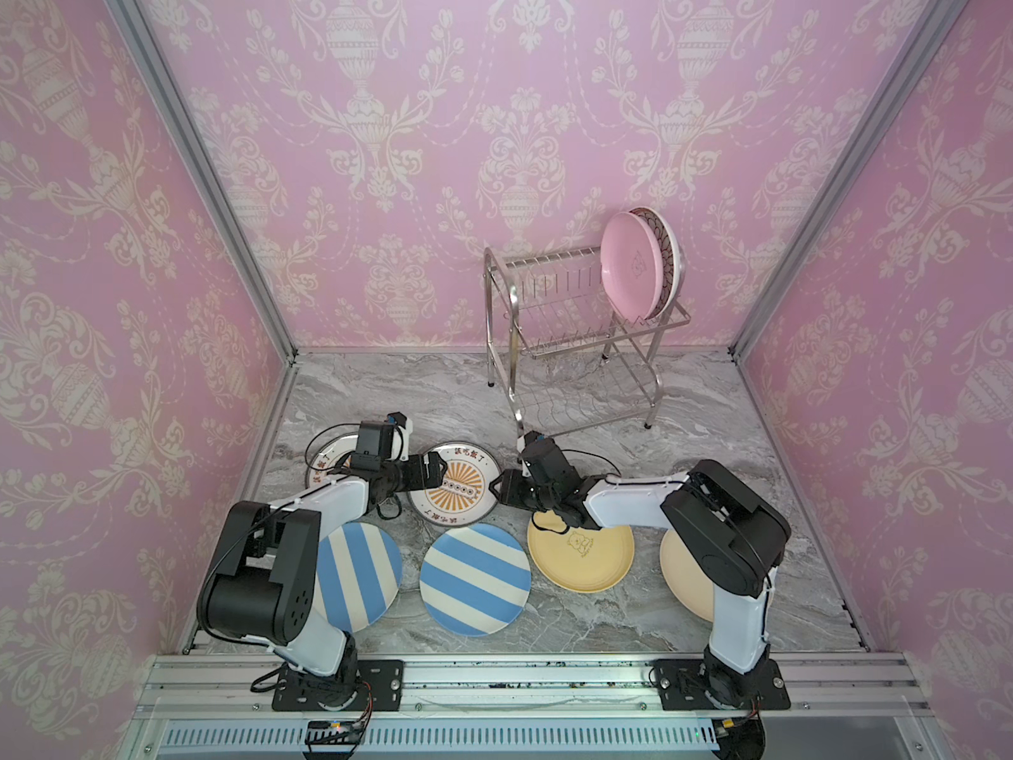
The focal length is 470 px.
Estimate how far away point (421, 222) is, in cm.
99.5
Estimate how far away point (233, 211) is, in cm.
97.0
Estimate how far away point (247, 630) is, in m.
0.461
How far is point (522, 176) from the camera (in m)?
0.915
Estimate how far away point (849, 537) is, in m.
0.901
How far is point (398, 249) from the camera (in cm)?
104.4
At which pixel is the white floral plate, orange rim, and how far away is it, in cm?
(671, 249), 76.7 cm
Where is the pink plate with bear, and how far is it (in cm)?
(622, 251), 90.5 cm
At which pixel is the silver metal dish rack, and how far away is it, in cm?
(570, 364), 121.1 cm
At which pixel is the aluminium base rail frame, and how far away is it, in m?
(449, 709), 0.736 m
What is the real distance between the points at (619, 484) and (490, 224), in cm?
61.6
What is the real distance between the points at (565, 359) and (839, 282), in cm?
59.1
